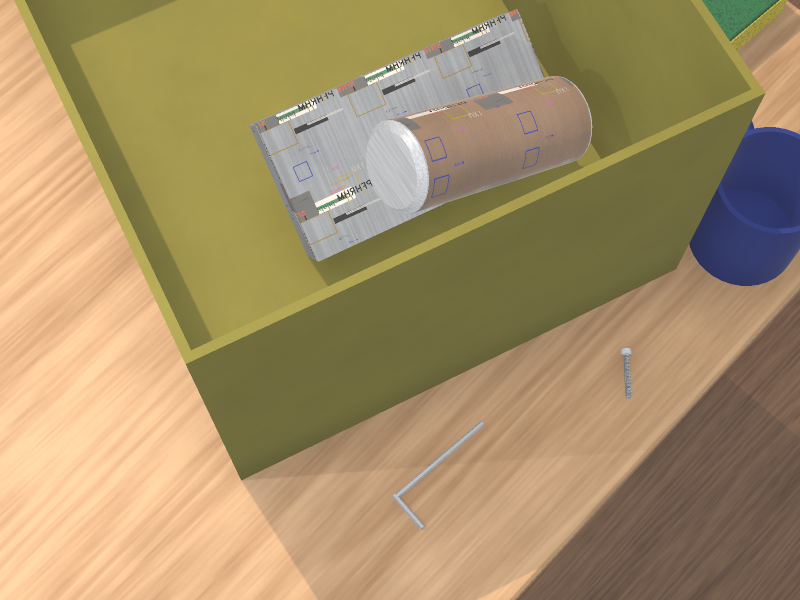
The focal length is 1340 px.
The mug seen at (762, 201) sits eighty-five centimetres from the camera.
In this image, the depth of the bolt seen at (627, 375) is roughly eighty-one centimetres.
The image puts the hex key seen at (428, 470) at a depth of seventy-nine centimetres.
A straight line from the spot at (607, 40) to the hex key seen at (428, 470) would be twenty-seven centimetres long.
